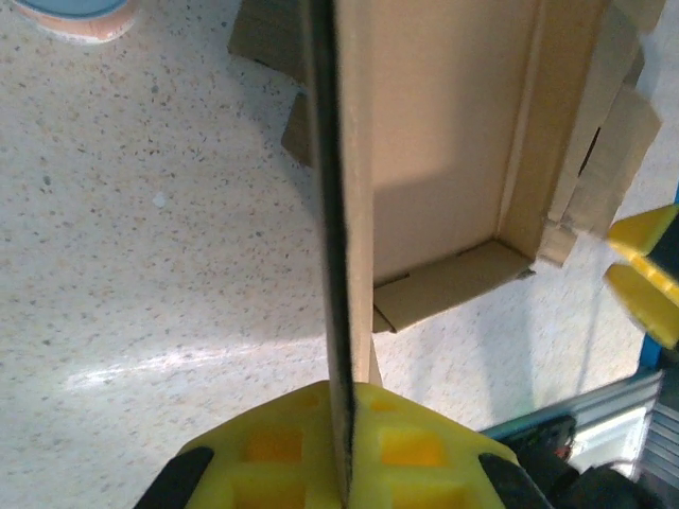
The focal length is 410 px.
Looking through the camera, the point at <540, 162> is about 354 mm away.
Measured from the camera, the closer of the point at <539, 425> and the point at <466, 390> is the point at <466, 390>.
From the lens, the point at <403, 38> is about 268 mm away.
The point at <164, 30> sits 255 mm from the camera.
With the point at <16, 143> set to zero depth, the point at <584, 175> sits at 214 mm.
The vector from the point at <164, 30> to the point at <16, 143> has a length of 110 mm.
